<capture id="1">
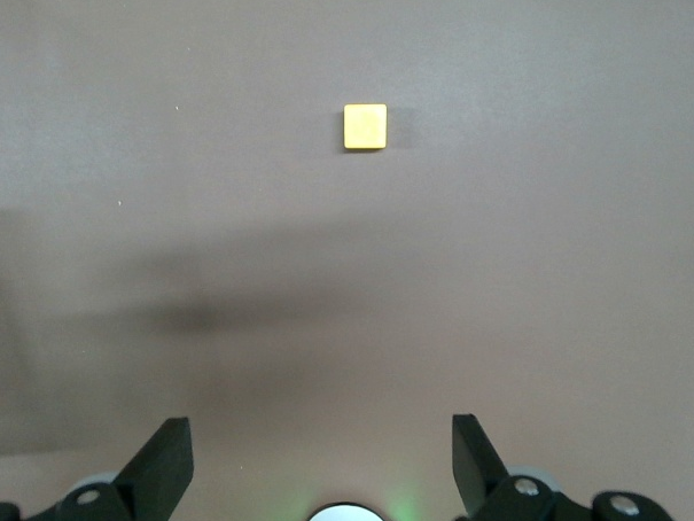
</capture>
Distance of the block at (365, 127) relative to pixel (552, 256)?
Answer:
30.7 centimetres.
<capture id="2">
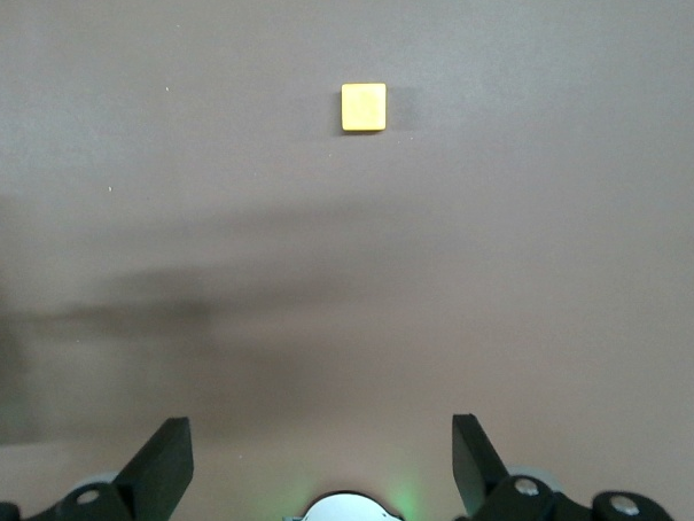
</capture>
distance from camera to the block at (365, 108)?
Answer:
50.8 centimetres.
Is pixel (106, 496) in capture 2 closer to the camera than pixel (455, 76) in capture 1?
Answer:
Yes.
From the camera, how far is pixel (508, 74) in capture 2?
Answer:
52.8 centimetres.
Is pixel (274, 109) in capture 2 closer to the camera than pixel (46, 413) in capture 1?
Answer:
Yes.
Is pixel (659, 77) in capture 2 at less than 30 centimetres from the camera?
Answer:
No.
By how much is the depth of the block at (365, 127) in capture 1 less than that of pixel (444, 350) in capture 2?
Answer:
9.6 centimetres.
